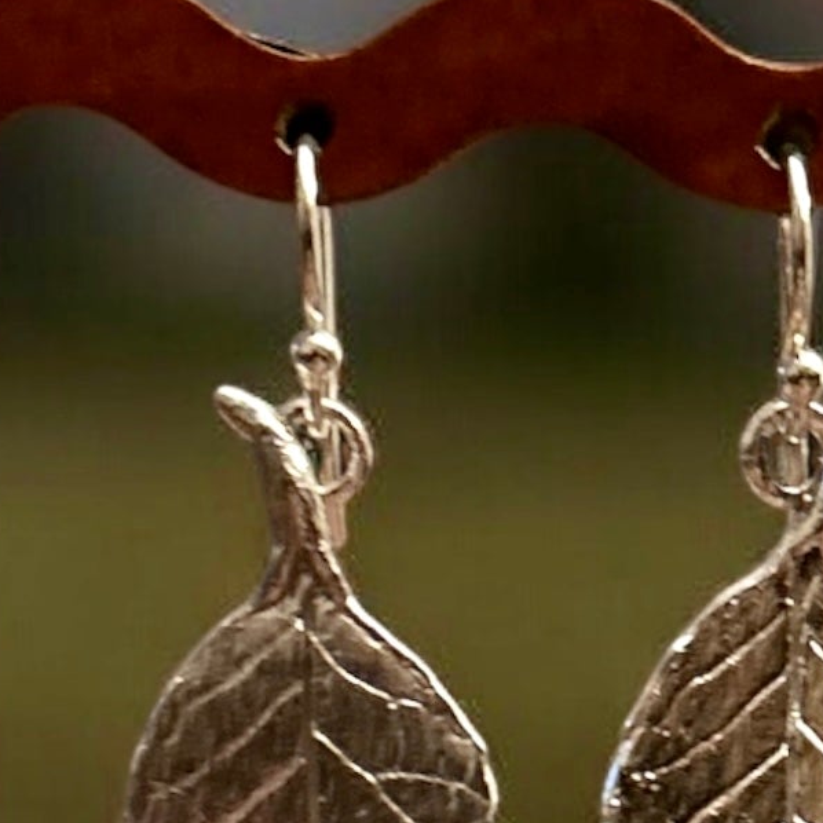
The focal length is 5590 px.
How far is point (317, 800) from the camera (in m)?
0.21
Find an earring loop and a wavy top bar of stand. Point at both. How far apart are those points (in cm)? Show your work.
Earring loop: pixel (322, 351), depth: about 20.3 cm
Wavy top bar of stand: pixel (562, 75), depth: about 20.5 cm
Gap in the image plane: about 1.3 cm
Depth gap = 20.5 - 20.3 = 0.2 cm
Total distance = sqrt(gap in the image plane^2 + depth gap^2) = sqrt(1.3^2 + 0.2^2) = 1.3 cm
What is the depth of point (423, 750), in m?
0.20
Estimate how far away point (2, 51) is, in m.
0.21
